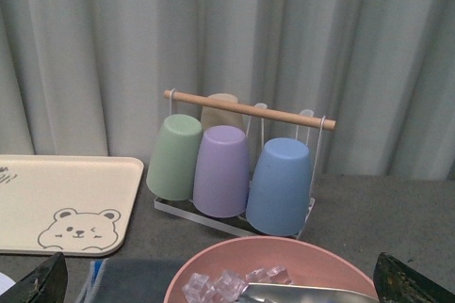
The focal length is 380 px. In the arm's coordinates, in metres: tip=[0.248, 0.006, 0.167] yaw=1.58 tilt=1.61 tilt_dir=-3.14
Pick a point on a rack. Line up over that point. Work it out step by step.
Rack: pixel (248, 110)
Spot straight below the gripper: below the picture
Error right in the picture ~ 0.081 m
Error up in the picture ~ 0.422 m
Picture right, in the arm's axes = (cos(yaw), sin(yaw)) = (cos(1.58), sin(1.58)) = (-0.009, 1.000)
Picture up, in the arm's axes = (-sin(yaw), cos(yaw)) = (-1.000, -0.009)
Move = error right * picture right + error up * picture up = 0.081 * (-0.009, 1.000) + 0.422 * (-1.000, -0.009) = (-0.423, 0.077) m
Goal = tip + move = (0.248, 0.006) + (-0.423, 0.077) = (-0.175, 0.083) m
Length of the move = sqrt((-0.423)**2 + 0.077**2) = 0.430 m
Already lined up (within 0.02 m)? 0.430 >= 0.02, so no
